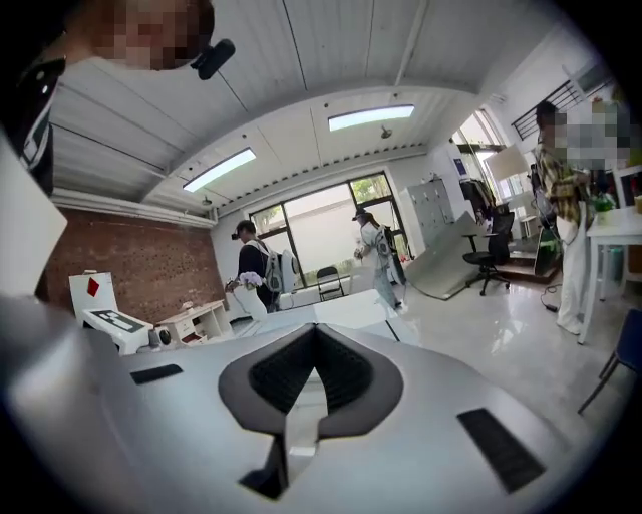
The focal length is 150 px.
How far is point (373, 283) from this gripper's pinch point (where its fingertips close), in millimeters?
1256

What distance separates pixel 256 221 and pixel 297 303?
2297 mm

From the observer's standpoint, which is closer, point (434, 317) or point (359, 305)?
point (359, 305)

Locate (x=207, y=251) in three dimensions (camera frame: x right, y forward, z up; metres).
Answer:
(-2.671, 3.246, -0.001)

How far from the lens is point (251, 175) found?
2.63 m

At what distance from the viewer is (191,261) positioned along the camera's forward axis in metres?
2.71

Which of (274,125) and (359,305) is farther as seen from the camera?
(274,125)

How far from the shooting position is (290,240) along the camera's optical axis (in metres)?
3.59

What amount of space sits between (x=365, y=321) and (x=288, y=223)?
331.7 cm

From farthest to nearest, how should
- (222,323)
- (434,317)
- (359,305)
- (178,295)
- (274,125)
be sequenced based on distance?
(222,323) > (178,295) > (274,125) > (434,317) > (359,305)

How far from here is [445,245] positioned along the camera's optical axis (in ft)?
7.62

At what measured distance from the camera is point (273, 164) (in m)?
2.53

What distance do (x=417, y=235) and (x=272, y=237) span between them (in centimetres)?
328.6

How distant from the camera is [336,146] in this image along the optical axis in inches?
97.53

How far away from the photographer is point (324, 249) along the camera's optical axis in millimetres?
3528

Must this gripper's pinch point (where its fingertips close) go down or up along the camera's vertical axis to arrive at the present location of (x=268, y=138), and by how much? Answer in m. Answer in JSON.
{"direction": "up", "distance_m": 1.712}

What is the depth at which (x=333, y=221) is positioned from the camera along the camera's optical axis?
3.51 m

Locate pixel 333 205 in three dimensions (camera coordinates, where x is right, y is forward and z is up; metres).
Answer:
(0.406, 3.499, 1.097)

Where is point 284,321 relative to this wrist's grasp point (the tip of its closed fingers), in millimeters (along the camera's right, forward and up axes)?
(-171, 683, -338)

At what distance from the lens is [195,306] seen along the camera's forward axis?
2.50m

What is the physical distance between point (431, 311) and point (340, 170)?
3071 mm

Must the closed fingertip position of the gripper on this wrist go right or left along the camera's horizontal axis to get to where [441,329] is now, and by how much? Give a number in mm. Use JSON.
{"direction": "right", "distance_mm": 1303}

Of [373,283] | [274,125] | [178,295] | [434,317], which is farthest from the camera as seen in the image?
[178,295]

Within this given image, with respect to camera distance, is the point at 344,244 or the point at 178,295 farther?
the point at 344,244

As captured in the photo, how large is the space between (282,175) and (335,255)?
7.028ft

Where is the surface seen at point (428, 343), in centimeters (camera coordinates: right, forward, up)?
(106.2, 110.7, -87.3)

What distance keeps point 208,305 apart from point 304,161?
340.5 cm
